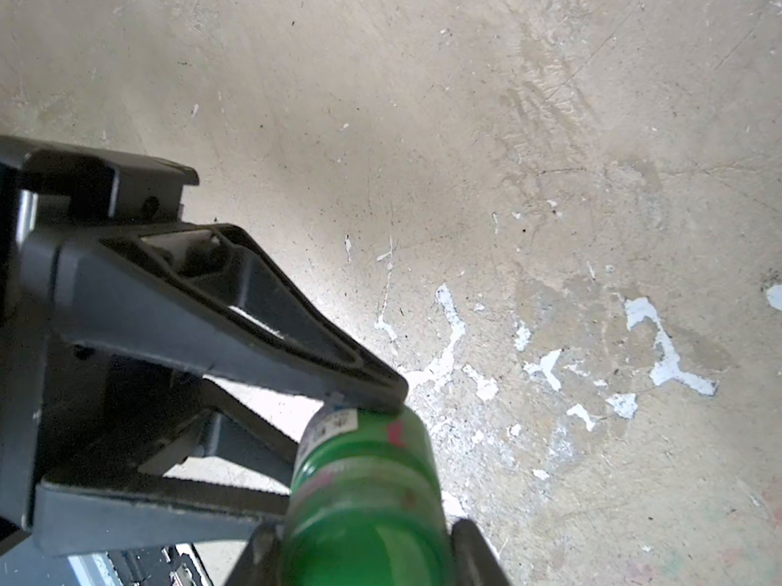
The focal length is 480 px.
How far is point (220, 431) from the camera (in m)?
0.16
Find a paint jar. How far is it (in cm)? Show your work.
Location: (364, 546)
Edge pixels: (286, 527), (447, 531)
Apparent size = sqrt((447 - 286)**2 + (531 - 527)**2) = 161 px
Actual size ~ 2.9 cm
Distance = focal length * actual size / apparent size = 480 * 2.9 / 161 = 8.6 cm
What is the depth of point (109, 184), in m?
0.12
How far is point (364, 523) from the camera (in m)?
0.08
